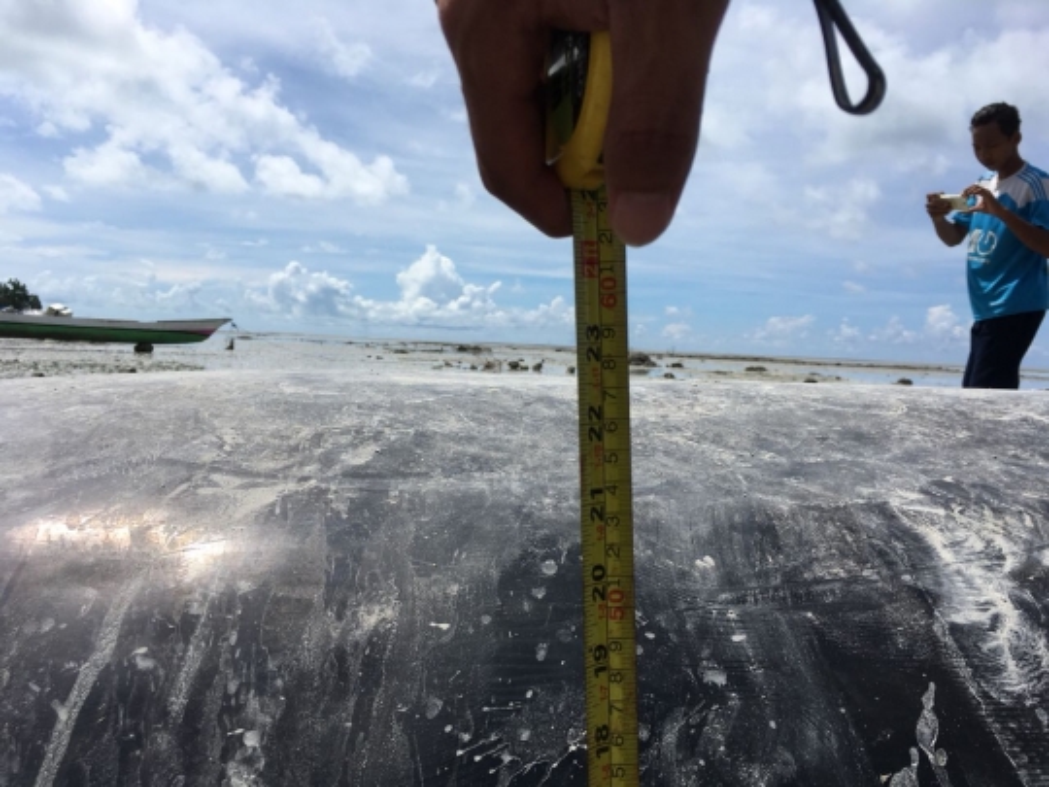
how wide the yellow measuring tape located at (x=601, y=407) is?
13mm
